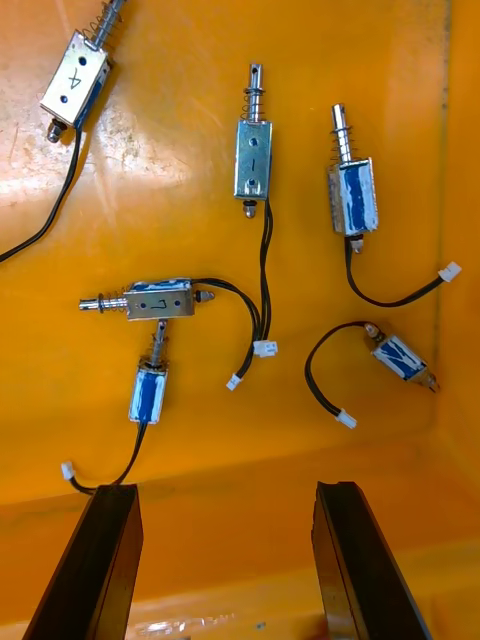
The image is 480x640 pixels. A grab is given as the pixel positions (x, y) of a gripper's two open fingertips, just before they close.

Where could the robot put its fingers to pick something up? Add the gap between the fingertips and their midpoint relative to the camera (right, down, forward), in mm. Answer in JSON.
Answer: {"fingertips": [[168, 335], [178, 250]], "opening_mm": 42, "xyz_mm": [-27, -8, 184]}

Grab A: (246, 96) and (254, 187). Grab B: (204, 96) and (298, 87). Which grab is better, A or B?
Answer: B

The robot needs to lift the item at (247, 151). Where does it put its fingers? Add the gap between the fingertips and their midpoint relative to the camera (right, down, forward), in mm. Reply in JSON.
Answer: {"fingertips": [[207, 142], [292, 145]], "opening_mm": 36, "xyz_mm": [8, -70, 164]}

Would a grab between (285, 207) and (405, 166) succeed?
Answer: Yes

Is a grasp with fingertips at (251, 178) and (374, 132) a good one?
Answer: No

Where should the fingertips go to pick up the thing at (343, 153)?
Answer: [[301, 180], [387, 163]]

